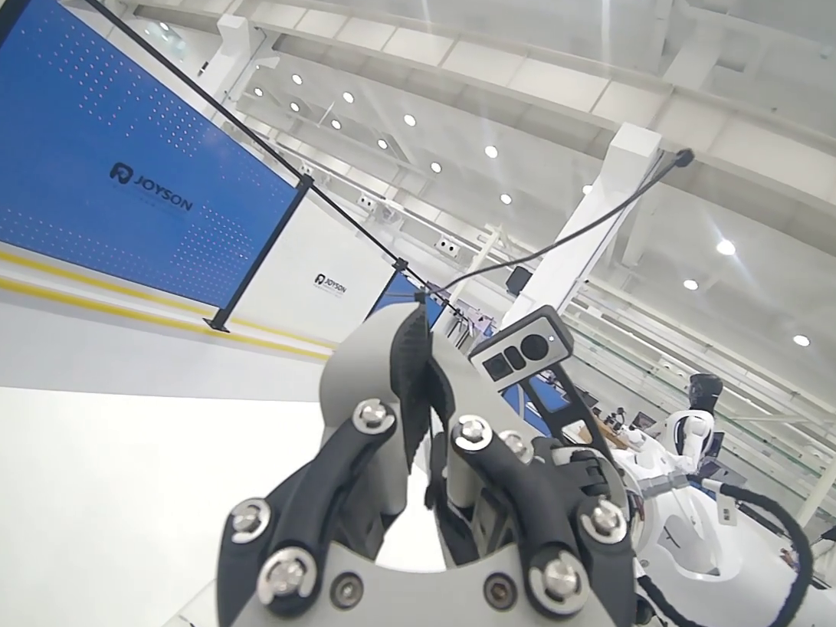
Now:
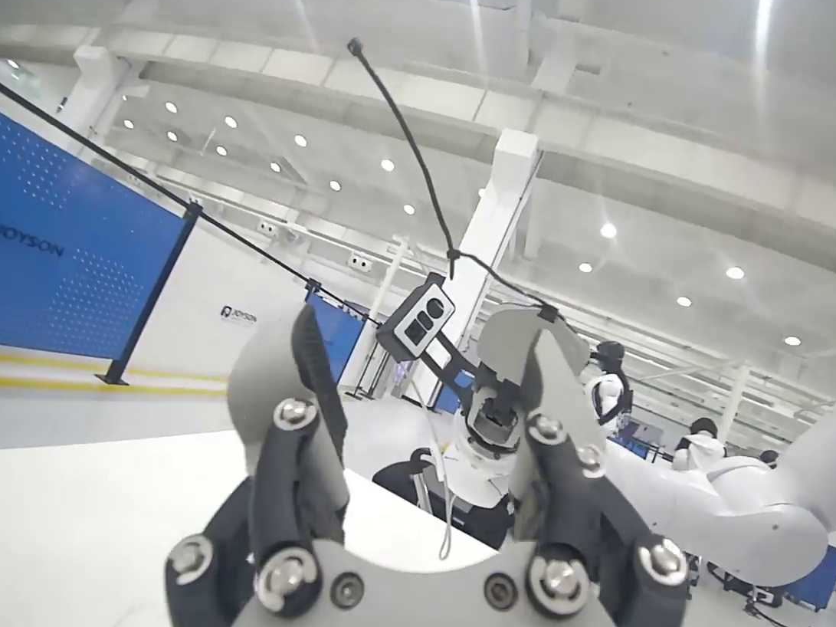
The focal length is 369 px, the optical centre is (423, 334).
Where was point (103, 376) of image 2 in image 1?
[210, 321]
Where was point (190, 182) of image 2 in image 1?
[304, 152]
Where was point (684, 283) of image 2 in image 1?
[806, 320]
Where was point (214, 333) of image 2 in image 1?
[306, 297]
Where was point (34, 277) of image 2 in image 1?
[164, 227]
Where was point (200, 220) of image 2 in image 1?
[310, 191]
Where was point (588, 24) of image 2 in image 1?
[736, 18]
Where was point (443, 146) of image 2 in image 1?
[553, 137]
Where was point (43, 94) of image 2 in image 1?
[187, 57]
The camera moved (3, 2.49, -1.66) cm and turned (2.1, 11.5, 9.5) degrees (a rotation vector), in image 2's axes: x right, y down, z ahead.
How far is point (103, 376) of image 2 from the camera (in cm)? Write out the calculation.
Same point in image 1: (210, 321)
Lens distortion: too large to triangulate
Depth by eye ≈ 206.9 cm
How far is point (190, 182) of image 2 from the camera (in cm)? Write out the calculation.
Same point in image 1: (304, 152)
Lens distortion: too large to triangulate
Depth by eye ≈ 563.0 cm
